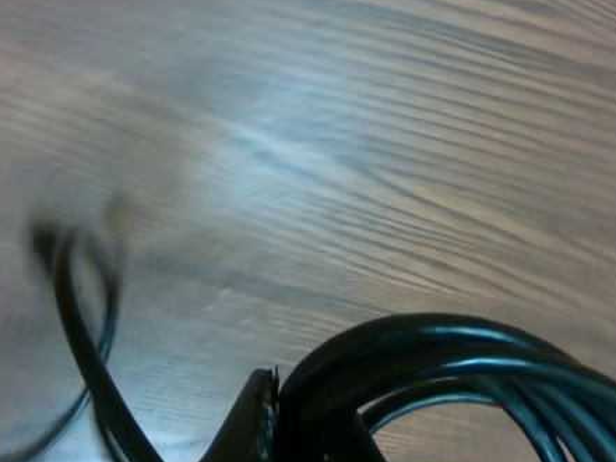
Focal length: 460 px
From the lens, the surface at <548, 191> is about 11 in away.
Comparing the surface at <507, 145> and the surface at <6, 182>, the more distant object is the surface at <507, 145>.
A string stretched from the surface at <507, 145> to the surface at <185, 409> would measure 9 in.
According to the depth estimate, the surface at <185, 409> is 9 in from the camera.
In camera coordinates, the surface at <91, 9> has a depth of 8 in.
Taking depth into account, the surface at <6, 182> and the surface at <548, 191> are 11 in apart.
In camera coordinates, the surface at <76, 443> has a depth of 9 in.
